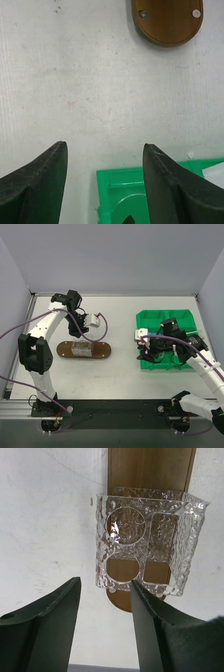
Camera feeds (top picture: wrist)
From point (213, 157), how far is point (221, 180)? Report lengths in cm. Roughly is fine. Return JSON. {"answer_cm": 6}
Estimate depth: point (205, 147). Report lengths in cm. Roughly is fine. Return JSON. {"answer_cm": 39}
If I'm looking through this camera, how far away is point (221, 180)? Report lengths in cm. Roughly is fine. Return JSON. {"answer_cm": 34}
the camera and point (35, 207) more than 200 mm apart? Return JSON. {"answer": false}
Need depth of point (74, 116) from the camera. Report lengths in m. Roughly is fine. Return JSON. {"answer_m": 0.37}
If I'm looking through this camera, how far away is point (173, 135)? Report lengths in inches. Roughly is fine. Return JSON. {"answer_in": 15}
